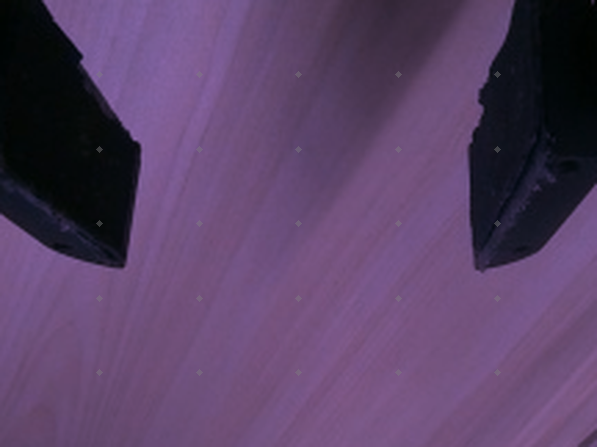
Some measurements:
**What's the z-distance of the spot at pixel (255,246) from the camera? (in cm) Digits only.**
17.5

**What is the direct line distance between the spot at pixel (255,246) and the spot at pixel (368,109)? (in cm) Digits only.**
5.2

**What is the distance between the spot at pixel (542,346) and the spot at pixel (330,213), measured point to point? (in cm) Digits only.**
7.2

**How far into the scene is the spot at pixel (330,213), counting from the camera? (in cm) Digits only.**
16.5

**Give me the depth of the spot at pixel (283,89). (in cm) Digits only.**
15.5

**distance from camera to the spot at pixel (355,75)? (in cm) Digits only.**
14.9

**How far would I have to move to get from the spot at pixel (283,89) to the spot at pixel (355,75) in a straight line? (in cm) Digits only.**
1.9

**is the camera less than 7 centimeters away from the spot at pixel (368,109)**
nope

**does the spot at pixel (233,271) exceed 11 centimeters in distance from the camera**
yep

